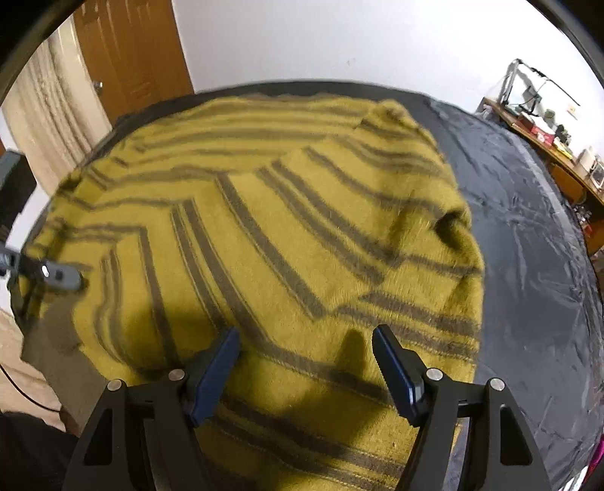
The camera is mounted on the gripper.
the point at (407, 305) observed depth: 14.0cm.
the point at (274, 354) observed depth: 13.2cm.
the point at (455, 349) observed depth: 11.9cm.
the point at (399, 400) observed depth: 7.4cm.
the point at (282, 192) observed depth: 19.2cm.
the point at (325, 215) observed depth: 17.8cm.
